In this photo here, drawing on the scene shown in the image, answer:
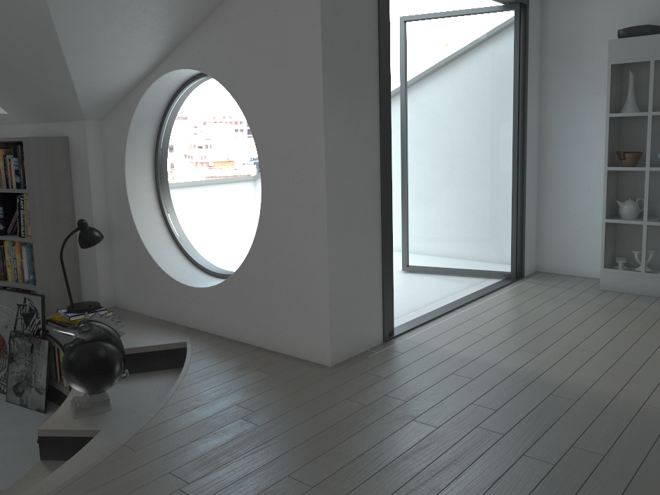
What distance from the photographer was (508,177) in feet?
86.4

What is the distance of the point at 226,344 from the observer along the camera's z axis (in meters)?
4.00

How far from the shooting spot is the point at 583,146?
5.38 meters

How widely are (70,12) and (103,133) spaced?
1.57m

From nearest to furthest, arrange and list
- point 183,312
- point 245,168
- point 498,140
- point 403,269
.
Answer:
point 183,312 < point 403,269 < point 498,140 < point 245,168

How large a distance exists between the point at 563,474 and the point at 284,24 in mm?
2590

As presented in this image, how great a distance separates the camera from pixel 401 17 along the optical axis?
18.1ft

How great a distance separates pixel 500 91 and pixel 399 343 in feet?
79.3

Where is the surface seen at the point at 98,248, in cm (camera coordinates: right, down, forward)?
(-180, 1, 483)

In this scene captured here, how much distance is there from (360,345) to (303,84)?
1.57 m

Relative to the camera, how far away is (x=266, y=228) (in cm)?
373

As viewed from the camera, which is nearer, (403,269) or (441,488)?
(441,488)

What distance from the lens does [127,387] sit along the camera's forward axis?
12.5 ft

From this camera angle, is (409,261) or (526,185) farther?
(409,261)

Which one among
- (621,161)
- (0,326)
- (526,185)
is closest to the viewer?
(0,326)

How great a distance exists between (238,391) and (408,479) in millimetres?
1169

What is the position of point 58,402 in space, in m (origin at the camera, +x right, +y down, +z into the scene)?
(-2.09, 1.19, 4.82)

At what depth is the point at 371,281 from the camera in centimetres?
380

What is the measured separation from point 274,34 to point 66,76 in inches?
57.9

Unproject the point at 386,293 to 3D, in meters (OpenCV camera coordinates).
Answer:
(0.36, 0.29, 3.92)

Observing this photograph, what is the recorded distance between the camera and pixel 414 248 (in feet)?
89.2

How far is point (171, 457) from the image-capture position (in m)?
2.61
